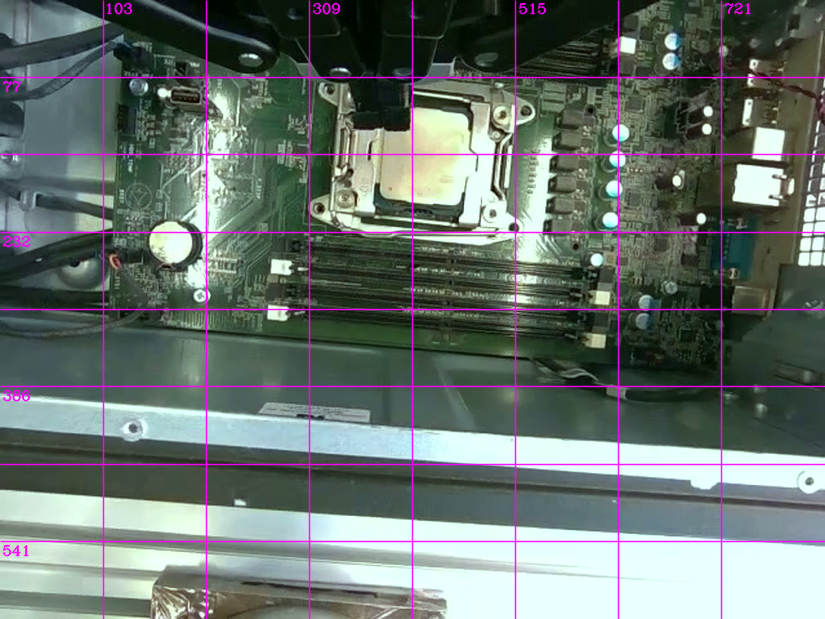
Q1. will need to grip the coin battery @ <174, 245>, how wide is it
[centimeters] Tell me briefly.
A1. It measures about 2.4 cm.

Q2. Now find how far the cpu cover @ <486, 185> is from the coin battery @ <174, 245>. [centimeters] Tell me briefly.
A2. My estimate is 14.8 cm.

